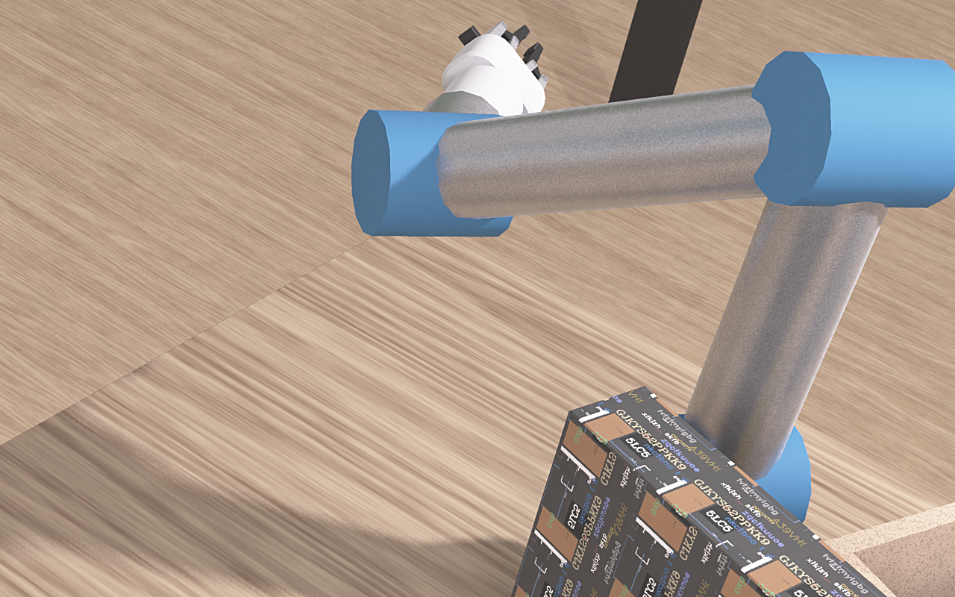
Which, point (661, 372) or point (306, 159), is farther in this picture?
point (306, 159)

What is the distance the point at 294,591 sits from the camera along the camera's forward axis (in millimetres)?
1060

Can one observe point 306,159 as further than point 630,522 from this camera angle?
Yes

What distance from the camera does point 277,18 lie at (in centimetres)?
391.7

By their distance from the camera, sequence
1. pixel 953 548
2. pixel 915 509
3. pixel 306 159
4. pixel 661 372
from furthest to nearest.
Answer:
pixel 306 159 → pixel 661 372 → pixel 915 509 → pixel 953 548

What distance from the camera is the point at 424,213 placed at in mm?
1028

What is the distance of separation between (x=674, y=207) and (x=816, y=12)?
1.508 metres

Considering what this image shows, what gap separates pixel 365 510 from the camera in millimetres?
1142

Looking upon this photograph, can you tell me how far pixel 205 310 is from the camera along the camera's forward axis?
283.7 cm

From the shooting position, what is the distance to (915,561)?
1001mm

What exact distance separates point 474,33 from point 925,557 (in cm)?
50.3

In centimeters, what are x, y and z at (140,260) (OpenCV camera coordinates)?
(-62.4, -7.0, 292.3)

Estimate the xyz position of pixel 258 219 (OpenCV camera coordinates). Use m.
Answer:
(-0.434, -0.156, 3.128)

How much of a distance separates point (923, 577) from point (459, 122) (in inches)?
16.63

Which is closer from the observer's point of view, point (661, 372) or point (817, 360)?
point (817, 360)

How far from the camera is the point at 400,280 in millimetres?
1403

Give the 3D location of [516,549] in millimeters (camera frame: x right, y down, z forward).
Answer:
(28, 182, 1142)

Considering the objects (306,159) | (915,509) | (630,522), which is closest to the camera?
(630,522)

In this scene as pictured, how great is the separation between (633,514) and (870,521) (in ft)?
1.768

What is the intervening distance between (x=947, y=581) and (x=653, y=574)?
1.153ft

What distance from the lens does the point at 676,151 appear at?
35.73 inches

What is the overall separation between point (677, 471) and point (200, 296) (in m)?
2.176

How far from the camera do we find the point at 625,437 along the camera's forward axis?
31.28 inches
